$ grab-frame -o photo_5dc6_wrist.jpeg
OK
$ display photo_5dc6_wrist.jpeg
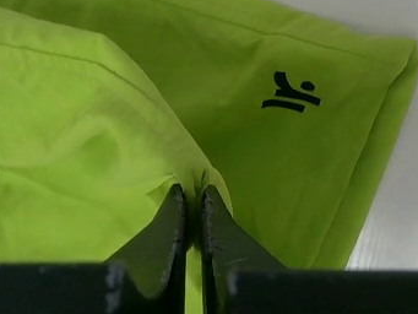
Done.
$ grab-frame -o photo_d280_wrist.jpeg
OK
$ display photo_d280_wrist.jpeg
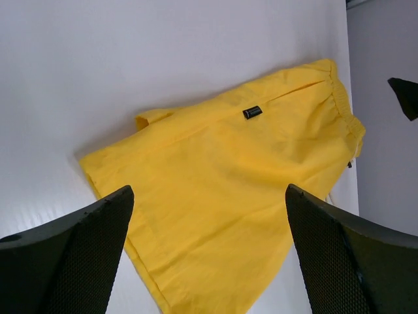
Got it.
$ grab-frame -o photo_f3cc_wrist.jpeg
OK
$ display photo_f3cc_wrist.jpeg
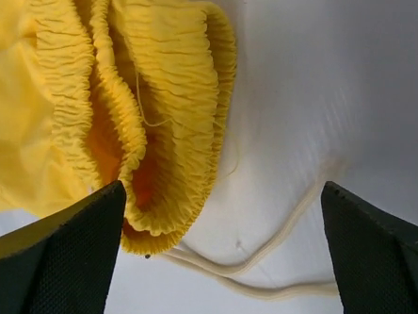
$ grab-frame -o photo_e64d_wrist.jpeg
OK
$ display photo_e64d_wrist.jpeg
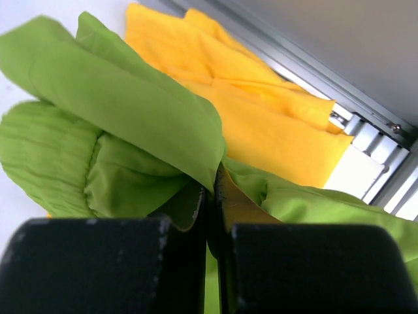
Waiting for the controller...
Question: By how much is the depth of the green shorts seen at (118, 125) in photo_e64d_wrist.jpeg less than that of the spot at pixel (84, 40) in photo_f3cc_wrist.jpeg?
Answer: 0.032 m.

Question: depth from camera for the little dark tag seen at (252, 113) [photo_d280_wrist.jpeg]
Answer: Approx. 0.378 m.

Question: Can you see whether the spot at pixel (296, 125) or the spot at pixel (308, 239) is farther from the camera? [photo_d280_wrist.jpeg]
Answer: The spot at pixel (296, 125).

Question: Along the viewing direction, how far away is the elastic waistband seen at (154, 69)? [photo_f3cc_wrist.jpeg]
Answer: Approx. 0.169 m.

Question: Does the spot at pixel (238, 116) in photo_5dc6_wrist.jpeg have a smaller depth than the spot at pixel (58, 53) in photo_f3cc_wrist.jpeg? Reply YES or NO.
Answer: NO.

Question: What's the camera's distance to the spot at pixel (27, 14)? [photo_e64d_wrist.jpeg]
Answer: Approx. 0.362 m.

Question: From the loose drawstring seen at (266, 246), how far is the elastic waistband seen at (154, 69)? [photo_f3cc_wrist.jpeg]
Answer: Approx. 0.116 m.

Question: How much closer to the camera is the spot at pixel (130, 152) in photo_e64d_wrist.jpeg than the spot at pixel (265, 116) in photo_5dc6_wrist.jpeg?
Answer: 0.145 m.

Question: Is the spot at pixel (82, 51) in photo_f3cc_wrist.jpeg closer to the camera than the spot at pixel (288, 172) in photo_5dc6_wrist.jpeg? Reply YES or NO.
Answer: YES.

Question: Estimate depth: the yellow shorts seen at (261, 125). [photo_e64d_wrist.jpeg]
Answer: Approx. 0.311 m.

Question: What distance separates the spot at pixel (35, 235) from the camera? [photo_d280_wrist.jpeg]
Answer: Approx. 0.077 m.

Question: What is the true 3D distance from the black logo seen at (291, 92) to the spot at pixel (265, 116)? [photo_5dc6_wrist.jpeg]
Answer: Approx. 0.021 m.

